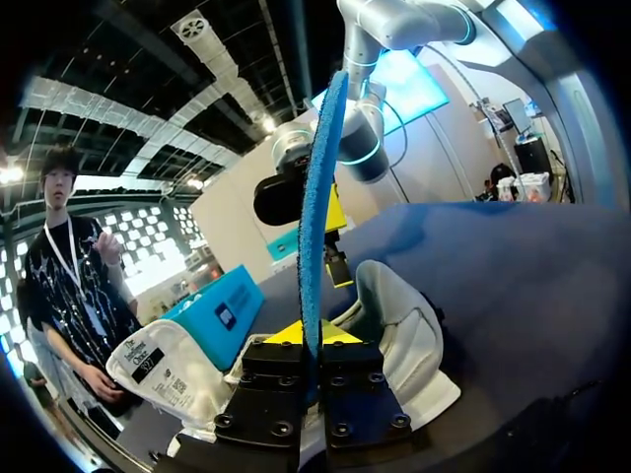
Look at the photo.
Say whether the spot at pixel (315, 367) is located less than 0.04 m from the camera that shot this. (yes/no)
no

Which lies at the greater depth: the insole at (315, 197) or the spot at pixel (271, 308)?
The spot at pixel (271, 308) is more distant.

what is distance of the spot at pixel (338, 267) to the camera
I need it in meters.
The depth is 0.252 m.

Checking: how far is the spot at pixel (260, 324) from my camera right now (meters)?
About 0.469 m from the camera.

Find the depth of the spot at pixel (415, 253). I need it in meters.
0.371 m or so.

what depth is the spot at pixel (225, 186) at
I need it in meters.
That's 2.275 m.

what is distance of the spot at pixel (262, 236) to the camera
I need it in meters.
About 2.345 m from the camera.

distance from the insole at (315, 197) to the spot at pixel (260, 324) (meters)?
approx 0.469 m

